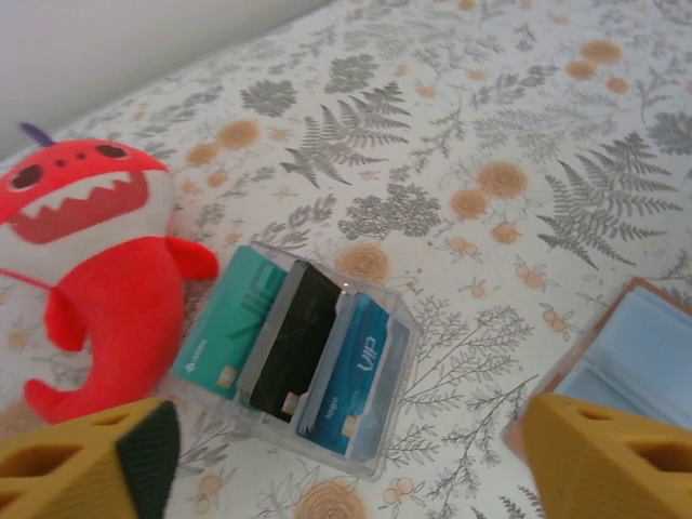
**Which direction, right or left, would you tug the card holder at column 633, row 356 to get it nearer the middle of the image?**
Left

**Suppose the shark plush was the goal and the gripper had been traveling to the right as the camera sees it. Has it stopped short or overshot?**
Overshot

